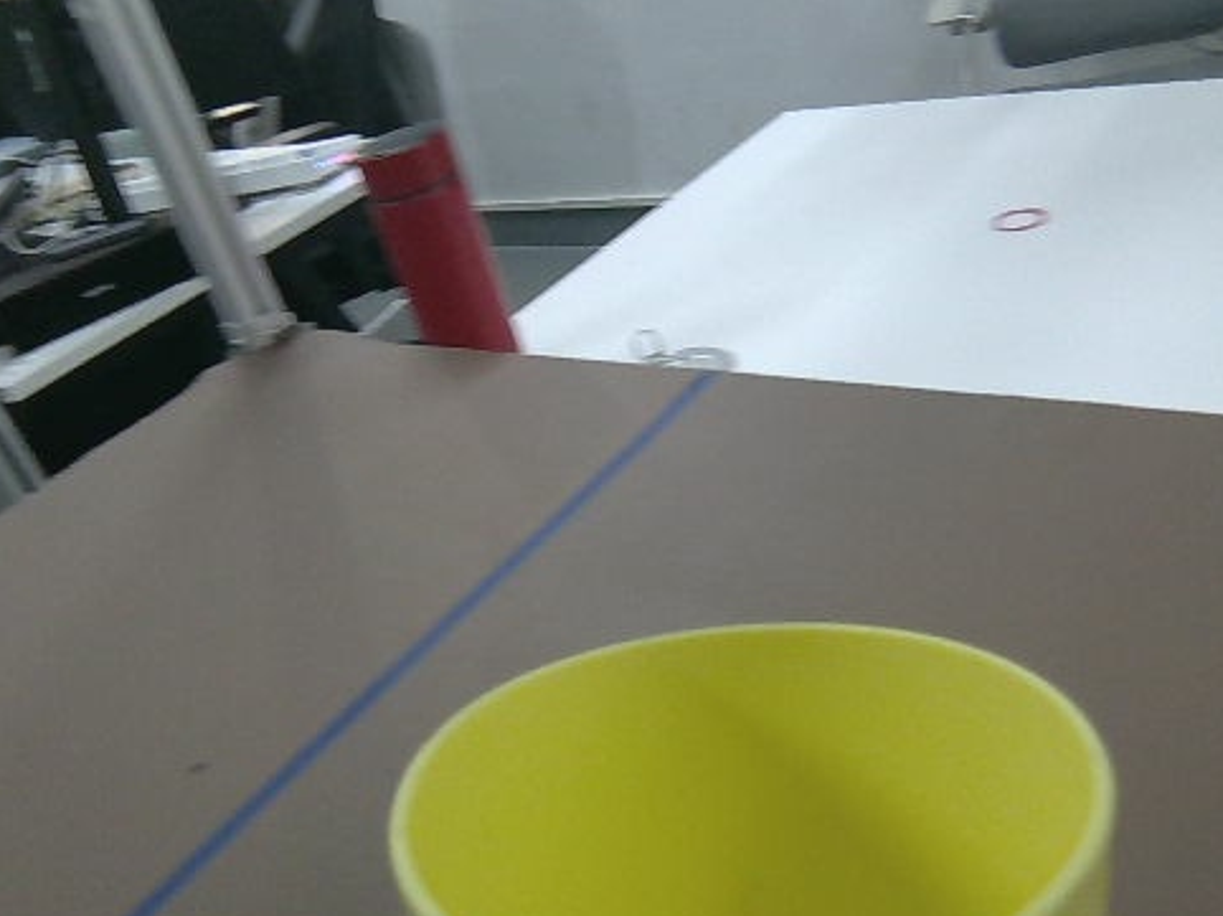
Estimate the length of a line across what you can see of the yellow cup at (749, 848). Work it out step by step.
Real span ≈ 6.9 cm
Edge pixels: (392, 848), (1107, 848)
Span in pixels = 1107 − 392 = 715 px
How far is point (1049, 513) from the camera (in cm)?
46.0
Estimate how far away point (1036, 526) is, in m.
0.456
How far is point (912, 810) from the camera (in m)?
0.146
